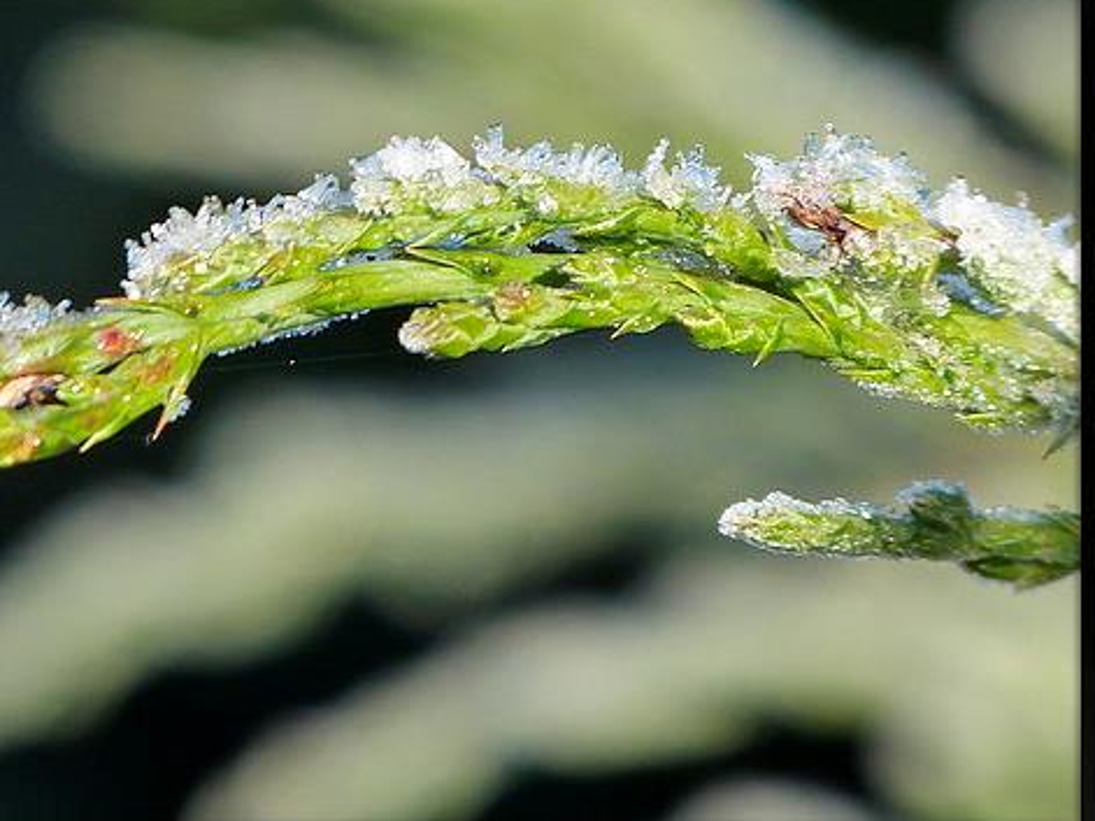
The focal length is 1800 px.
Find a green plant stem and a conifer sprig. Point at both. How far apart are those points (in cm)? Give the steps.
Green plant stem: pixel (919, 533), depth ≈ 6.6 cm
Conifer sprig: pixel (494, 287), depth ≈ 6.4 cm
Gap across the image ≈ 1.8 cm
Depth gap = 6.6 - 6.4 = 0.2 cm
Total distance = sqrt(gap across the image^2 + depth gap^2) = sqrt(1.8^2 + 0.2^2) = 1.8 cm
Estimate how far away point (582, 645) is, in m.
0.07
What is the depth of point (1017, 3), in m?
0.07
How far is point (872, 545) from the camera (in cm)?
6.5
